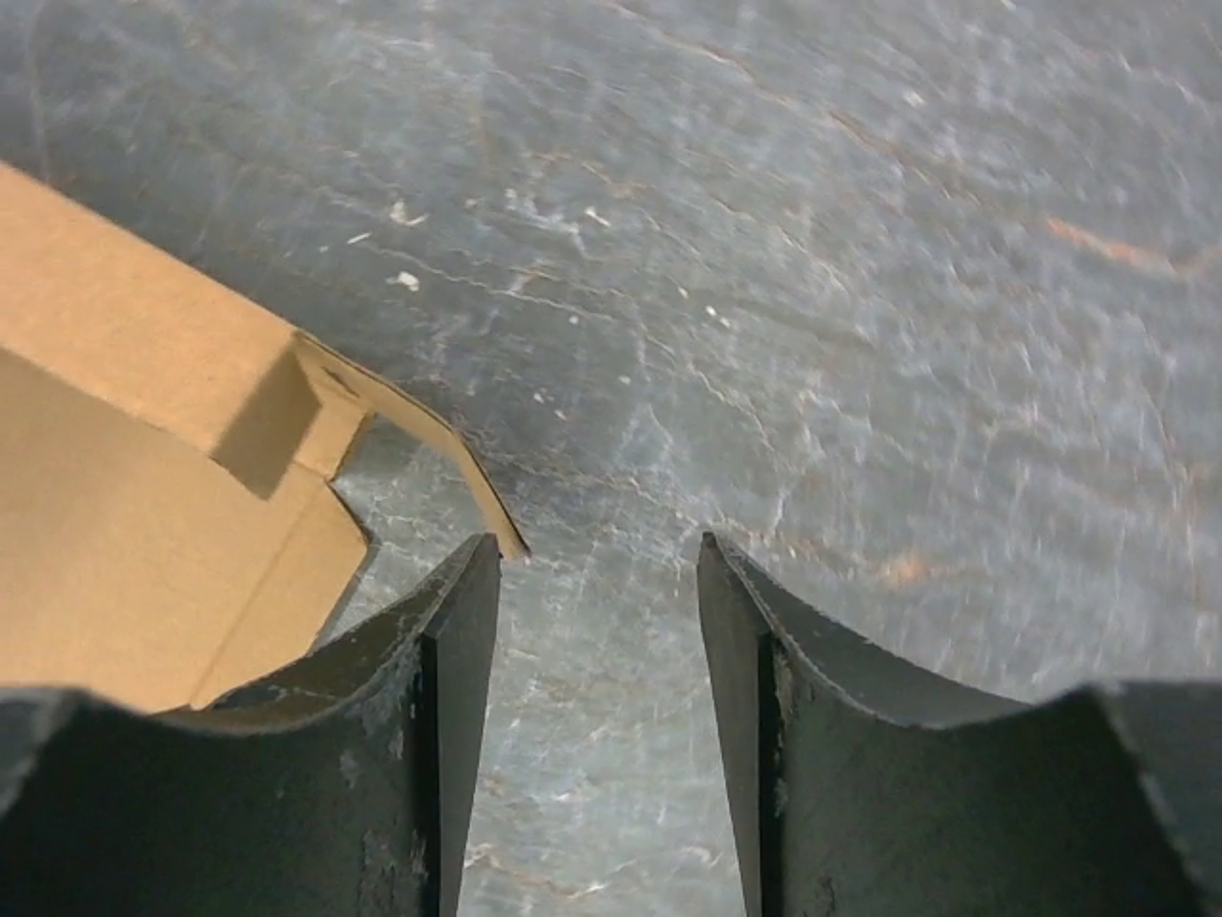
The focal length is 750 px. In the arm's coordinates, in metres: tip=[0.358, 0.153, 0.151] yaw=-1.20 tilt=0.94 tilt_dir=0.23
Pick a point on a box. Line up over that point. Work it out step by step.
Box: pixel (134, 516)
Going straight down, the gripper lands at: (529, 523)
Gap right in the picture ≈ -0.137 m
Gap up in the picture ≈ 0.005 m
Picture right, in the arm's axes = (cos(yaw), sin(yaw)) = (cos(-1.20), sin(-1.20)) = (0.362, -0.932)
Picture up, in the arm's axes = (-sin(yaw), cos(yaw)) = (0.932, 0.362)
Move = gap right * picture right + gap up * picture up = -0.137 * (0.362, -0.932) + 0.005 * (0.932, 0.362) = (-0.045, 0.129) m
Goal = tip + move = (0.358, 0.153) + (-0.045, 0.129) = (0.313, 0.282) m
Length of the move = sqrt((-0.045)^2 + 0.129^2) = 0.137 m
Already lined up (within 0.02 m)? 0.137 >= 0.02, so no
